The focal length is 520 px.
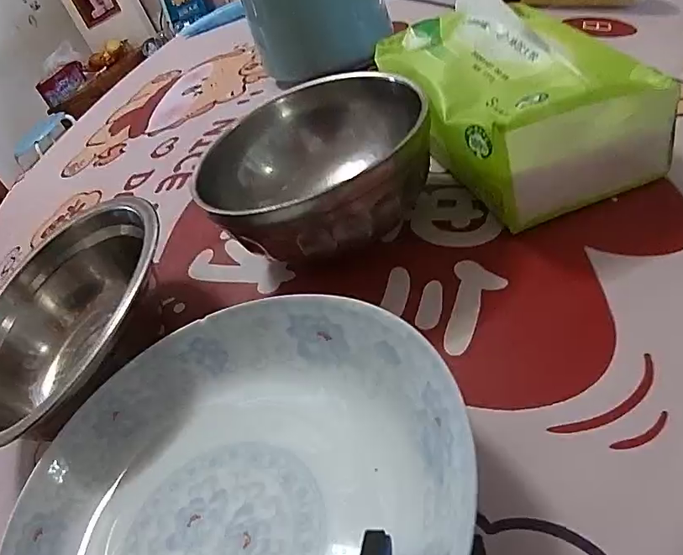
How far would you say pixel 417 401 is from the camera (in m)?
0.138

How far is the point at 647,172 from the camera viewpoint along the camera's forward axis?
0.705 feet

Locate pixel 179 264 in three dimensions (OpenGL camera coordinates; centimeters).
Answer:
(-9.5, 1.2, -29.5)

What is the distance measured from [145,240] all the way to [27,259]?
118mm

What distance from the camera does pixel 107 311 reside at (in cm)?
27.9

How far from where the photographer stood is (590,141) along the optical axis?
0.195 metres

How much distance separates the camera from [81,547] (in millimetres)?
156

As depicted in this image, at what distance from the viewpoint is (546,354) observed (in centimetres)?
17.6

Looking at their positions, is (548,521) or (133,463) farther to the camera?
(133,463)

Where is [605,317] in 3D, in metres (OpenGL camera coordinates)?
(0.100, -0.012, -0.178)

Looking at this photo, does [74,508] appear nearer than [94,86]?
Yes

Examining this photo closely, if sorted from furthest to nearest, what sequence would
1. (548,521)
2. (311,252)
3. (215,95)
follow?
1. (215,95)
2. (311,252)
3. (548,521)

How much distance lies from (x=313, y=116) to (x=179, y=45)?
0.608 metres

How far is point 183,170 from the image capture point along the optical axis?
15.00 inches

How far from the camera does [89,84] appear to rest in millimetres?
2169

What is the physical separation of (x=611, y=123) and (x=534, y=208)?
0.170 feet

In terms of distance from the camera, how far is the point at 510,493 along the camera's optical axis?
146mm

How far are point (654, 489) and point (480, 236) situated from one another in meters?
0.133

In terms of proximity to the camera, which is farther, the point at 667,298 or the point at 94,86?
the point at 94,86

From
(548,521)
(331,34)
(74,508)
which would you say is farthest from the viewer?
(331,34)

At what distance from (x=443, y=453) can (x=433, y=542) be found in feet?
0.074

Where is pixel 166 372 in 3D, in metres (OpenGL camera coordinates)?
(-0.070, -0.034, -0.196)
